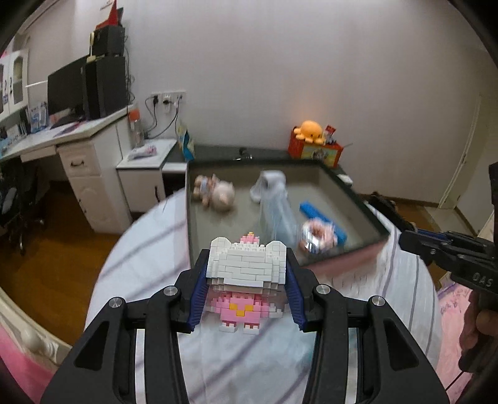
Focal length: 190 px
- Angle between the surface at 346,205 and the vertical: 3°
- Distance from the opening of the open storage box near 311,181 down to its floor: 5.2 cm
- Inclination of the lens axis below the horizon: 38°
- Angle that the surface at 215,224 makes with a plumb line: 90°
